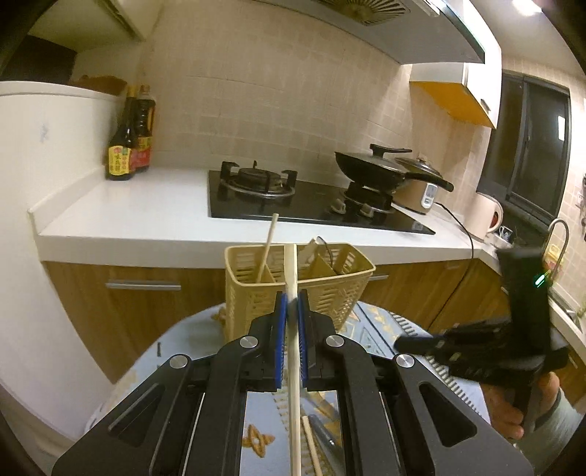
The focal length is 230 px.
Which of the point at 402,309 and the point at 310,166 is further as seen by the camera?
the point at 310,166

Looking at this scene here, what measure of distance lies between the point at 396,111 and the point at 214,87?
89.0 cm

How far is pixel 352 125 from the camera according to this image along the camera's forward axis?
909 millimetres

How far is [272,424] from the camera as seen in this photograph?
20.0 centimetres

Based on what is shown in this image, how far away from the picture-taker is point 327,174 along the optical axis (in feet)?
3.260

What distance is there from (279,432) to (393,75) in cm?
135.1

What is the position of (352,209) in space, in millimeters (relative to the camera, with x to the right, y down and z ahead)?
(173, -96, 634)

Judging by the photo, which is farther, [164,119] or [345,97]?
[345,97]

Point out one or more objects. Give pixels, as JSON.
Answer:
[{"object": "basket", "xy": [303, 282]}, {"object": "chopstick", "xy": [293, 329]}]

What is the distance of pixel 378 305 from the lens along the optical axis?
2.038 ft

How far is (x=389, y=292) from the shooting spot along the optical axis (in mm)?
606

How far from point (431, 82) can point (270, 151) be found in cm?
90.3

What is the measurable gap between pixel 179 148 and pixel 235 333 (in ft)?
2.440

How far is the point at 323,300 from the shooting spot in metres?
0.264

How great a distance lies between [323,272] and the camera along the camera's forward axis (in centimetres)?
30.8

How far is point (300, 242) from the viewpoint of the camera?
0.382 m

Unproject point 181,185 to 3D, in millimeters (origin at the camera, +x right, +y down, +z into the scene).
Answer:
(-290, -148, 522)
